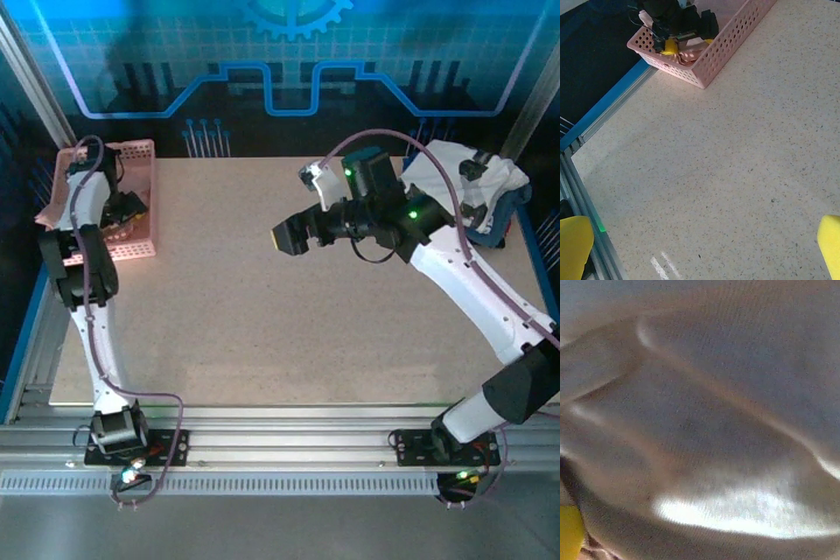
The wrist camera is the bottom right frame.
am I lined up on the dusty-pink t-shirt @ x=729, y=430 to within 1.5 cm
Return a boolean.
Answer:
False
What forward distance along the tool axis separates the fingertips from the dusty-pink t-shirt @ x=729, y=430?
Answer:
0.7 cm along the approach axis.
